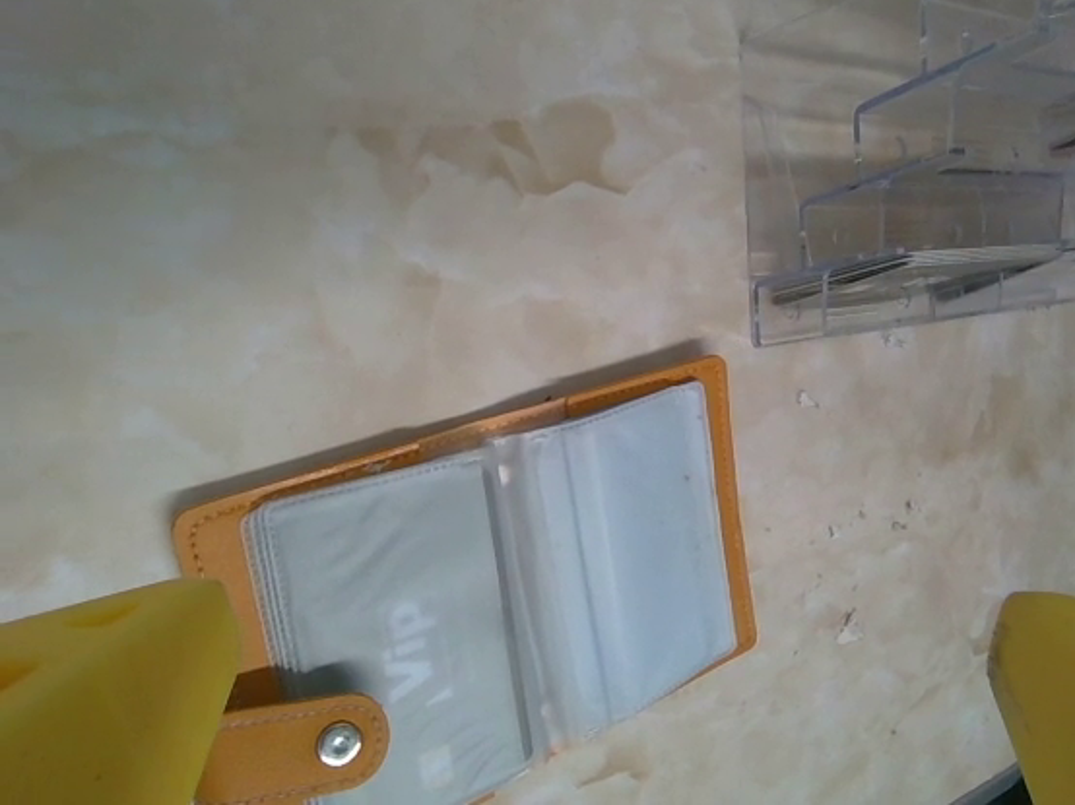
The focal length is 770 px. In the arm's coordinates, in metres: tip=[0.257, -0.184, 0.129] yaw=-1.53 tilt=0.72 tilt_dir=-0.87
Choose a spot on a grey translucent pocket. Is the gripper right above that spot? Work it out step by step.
Grey translucent pocket: pixel (515, 590)
Spot straight below the gripper: (354, 473)
Gap right in the image ≈ 0.043 m
Gap up in the image ≈ -0.035 m
Image right, in the arm's axes = (cos(yaw), sin(yaw)) = (cos(-1.53), sin(-1.53)) = (0.041, -0.999)
Image up, in the arm's axes = (-sin(yaw), cos(yaw)) = (0.999, 0.041)
Move = gap right × image right + gap up × image up = 0.043 × (0.041, -0.999) + (-0.035) × (0.999, 0.041) = (-0.033, -0.044) m
New position = tip + move = (0.257, -0.184) + (-0.033, -0.044) = (0.224, -0.228) m
Length of the move = √((-0.033)² + (-0.044)²) = 0.055 m
Lined up (within 0.02 m)? 0.055 ≥ 0.02, so no
